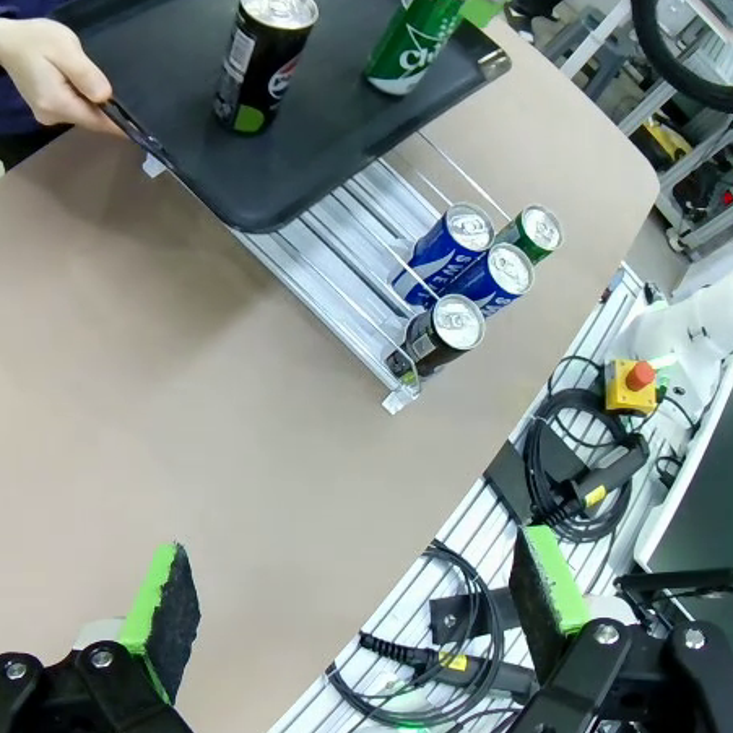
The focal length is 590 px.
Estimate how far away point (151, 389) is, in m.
0.541
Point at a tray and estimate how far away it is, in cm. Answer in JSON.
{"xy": [158, 41], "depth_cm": 47.3}
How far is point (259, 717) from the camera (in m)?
0.484
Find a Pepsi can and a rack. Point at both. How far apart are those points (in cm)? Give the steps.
Pepsi can: at (459, 239), depth ≈ 50.8 cm
Rack: at (338, 255), depth ≈ 62.5 cm
Difference in the image plane ≈ 10.3 cm
Depth difference = 62.5 - 50.8 = 11.7 cm
Straight-line distance = sqrt(difference in the image plane^2 + depth difference^2) = sqrt(10.3^2 + 11.7^2) = 15.6 cm
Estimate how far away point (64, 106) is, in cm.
40.6
